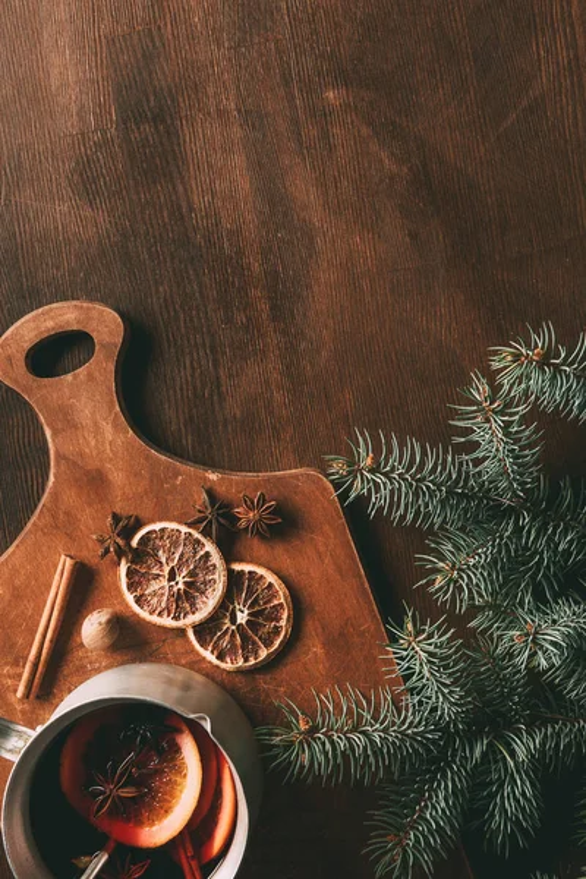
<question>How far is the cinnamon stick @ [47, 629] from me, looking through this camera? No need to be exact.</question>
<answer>71 centimeters</answer>
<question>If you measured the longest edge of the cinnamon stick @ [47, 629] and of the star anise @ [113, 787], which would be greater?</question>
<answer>the cinnamon stick</answer>
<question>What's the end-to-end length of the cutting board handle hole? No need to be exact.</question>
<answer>4 centimeters</answer>
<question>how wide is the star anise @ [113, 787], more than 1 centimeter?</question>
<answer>yes</answer>
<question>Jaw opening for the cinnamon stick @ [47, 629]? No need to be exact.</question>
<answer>1 centimeter</answer>
